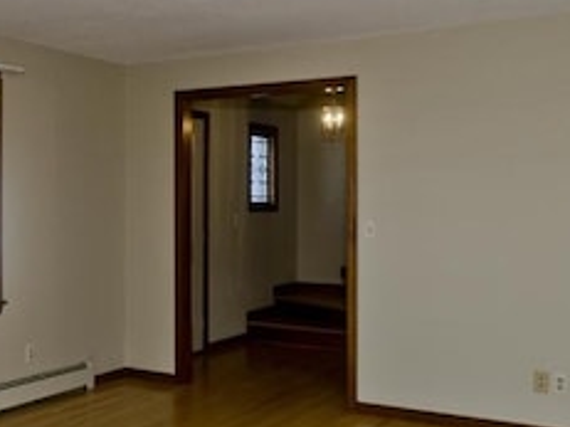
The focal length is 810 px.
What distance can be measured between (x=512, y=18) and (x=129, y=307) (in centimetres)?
347

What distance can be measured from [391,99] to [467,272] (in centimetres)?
120

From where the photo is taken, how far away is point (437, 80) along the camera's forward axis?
17.4ft

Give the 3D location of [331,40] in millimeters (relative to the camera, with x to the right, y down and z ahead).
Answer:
(288, -1161, 5536)

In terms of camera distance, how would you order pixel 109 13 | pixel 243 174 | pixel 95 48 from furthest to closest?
1. pixel 243 174
2. pixel 95 48
3. pixel 109 13

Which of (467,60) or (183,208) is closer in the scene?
(467,60)

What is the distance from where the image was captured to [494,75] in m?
5.16

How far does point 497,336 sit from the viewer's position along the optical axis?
5158 millimetres

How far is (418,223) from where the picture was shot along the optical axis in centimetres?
536

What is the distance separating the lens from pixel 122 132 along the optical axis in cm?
632

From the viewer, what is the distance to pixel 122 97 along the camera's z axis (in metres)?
6.33

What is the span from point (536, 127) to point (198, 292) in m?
3.42

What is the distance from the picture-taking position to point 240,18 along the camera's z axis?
481 centimetres

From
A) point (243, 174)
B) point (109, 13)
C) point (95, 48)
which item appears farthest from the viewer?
point (243, 174)

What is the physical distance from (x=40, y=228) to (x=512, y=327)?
3.13 meters

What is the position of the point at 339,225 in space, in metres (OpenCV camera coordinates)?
(0.55, 0.13, 9.06)

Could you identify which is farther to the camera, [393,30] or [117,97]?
[117,97]

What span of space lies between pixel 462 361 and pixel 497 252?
0.71 metres

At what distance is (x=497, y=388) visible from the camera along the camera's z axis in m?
5.17

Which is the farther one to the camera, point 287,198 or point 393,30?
point 287,198

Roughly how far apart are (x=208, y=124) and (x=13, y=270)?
265 centimetres

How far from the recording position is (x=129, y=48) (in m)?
5.62

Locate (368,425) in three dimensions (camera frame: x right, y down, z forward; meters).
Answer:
(0.50, 1.33, 5.20)
